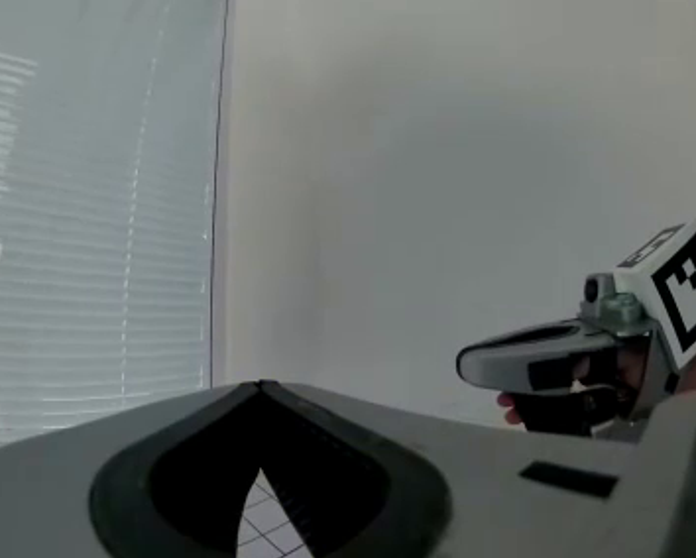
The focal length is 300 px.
[INFO] viewer distance to point (240, 50): 589 mm
[INFO] real distance point (282, 221) to point (272, 85): 383 mm
[INFO] point (240, 50) to point (14, 260) dist: 706 mm
[INFO] Distance (point (258, 175), point (343, 162)): 226 mm
[INFO] closer: point (258, 175) or point (343, 162): point (258, 175)
[INFO] larger camera distance point (14, 260) or point (272, 85): point (272, 85)
